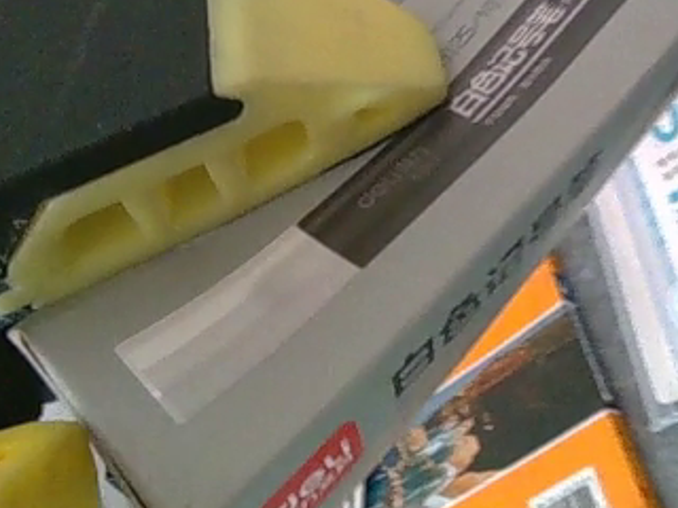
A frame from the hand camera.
Looking from the camera, how much further away is the spot at (662, 392) than the spot at (229, 216)?
[A] 126 millimeters
[B] 212 millimeters
Answer: [B] 212 millimeters
Looking from the camera, how much further away is the spot at (579, 305) than the spot at (259, 291)?
[A] 80 millimeters
[B] 479 millimeters
[C] 263 millimeters
[D] 145 millimeters
Answer: [C] 263 millimeters
Looking from the camera, how much further away is the spot at (609, 282) than the spot at (422, 66)?
[A] 413 millimeters
[B] 242 millimeters
Answer: [B] 242 millimeters
Looking from the camera, how much further away is the orange book seen at (520, 487) than the spot at (58, 365)?
[A] 256 millimeters
[B] 124 millimeters
Answer: [A] 256 millimeters
How long would a straight line from the orange book seen at (520, 487) to the spot at (229, 216) be?
[A] 283 millimeters
[B] 196 millimeters
Answer: [A] 283 millimeters
what is distance between the spot at (579, 305) and the spot at (422, 66)
[A] 533 millimeters
[B] 277 millimeters
Answer: [B] 277 millimeters
how far away is the spot at (662, 392) from the spot at (58, 365)
[A] 181 millimeters
[B] 120 millimeters
[C] 275 millimeters
[D] 415 millimeters
Answer: [C] 275 millimeters
